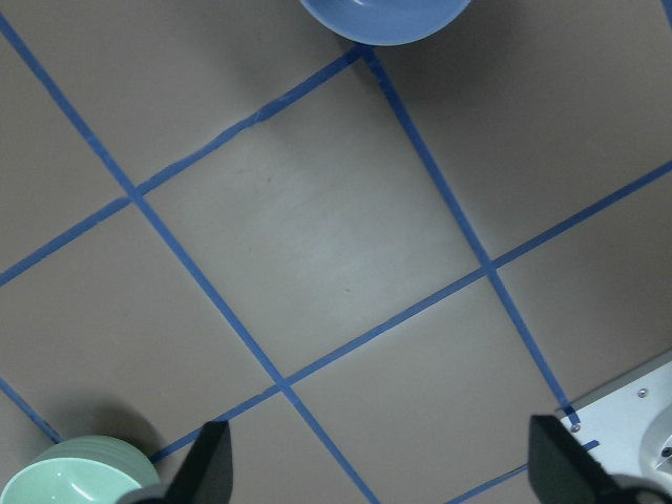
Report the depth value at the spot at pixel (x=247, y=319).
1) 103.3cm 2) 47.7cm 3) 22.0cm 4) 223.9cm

2

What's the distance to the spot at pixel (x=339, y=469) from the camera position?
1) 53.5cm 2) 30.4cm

1

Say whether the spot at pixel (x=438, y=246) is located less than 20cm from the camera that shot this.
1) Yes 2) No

2

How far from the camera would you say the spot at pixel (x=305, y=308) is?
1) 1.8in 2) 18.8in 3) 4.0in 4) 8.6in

2

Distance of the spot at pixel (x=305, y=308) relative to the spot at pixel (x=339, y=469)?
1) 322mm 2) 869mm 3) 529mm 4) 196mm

4

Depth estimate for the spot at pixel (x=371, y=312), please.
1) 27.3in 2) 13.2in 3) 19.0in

3

